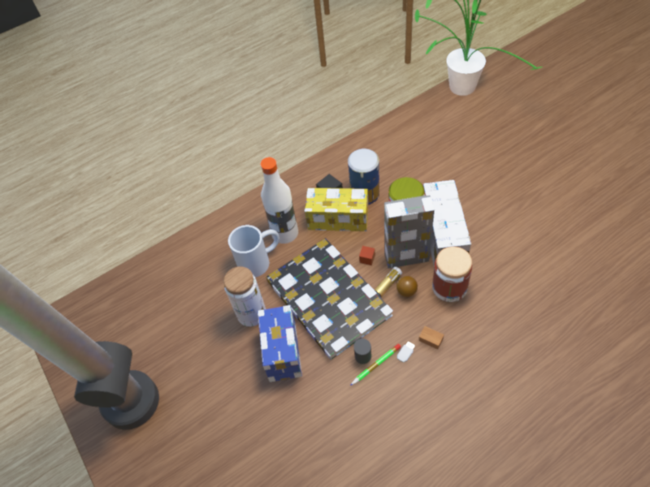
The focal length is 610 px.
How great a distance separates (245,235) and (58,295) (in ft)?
4.05

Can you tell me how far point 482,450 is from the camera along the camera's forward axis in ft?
3.48

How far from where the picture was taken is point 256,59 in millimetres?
2849

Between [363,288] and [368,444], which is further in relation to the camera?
[363,288]

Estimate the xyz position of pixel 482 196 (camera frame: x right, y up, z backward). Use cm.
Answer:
(35.2, 10.4, -136.8)

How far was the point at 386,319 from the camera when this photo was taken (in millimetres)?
1217

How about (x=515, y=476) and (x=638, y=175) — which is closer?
(x=515, y=476)

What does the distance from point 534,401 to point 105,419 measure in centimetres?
77.9

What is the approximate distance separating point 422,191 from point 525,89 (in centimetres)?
50.9

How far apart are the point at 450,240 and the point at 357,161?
0.26 m

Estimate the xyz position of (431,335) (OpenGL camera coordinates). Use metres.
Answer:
(0.203, -0.176, -1.170)

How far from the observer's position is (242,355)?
1.20 metres

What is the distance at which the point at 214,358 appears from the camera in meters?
1.20

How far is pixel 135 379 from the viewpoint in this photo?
1152 millimetres

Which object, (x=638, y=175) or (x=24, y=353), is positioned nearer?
(x=638, y=175)

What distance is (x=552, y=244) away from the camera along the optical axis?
4.208 feet

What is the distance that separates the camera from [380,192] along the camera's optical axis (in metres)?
1.40

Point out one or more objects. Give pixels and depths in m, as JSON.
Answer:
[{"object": "book", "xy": [329, 298], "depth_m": 1.232}, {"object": "ball", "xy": [407, 286], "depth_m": 1.210}, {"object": "box", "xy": [447, 218], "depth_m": 1.231}, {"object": "cylinder", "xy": [362, 351], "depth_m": 1.136}]
